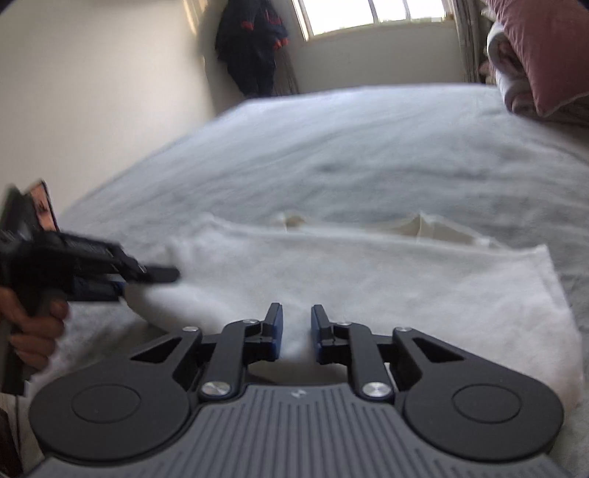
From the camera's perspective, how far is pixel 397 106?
2.347 feet

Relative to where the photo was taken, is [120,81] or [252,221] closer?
[252,221]

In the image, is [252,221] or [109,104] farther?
[109,104]

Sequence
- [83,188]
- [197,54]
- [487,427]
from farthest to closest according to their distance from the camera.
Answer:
[197,54] > [83,188] > [487,427]

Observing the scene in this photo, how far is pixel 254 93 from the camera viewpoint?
212.9cm

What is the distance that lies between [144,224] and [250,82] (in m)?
2.102

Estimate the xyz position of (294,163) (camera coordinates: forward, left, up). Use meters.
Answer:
(0.482, 0.004, 0.146)

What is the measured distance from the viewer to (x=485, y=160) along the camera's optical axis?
12.91 inches

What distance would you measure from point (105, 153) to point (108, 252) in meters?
1.696

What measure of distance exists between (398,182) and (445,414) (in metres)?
0.327

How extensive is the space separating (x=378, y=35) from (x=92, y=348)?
2544mm

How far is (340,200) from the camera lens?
13.06 inches

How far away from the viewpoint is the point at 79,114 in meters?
1.140

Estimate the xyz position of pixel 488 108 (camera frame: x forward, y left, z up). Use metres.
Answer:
(0.564, -0.544, 0.386)

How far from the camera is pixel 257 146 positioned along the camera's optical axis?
662 mm

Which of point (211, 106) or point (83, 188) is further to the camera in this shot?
point (211, 106)

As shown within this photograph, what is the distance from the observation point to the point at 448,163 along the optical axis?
1.134 ft

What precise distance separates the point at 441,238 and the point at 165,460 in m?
0.211

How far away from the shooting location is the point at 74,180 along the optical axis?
120.7cm

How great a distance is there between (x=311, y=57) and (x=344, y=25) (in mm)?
459

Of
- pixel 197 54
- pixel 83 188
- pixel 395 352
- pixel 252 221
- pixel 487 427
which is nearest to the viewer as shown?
pixel 487 427

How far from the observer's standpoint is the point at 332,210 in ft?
1.037

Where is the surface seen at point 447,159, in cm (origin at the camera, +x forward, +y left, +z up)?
(35.4, -22.8, 12.8)
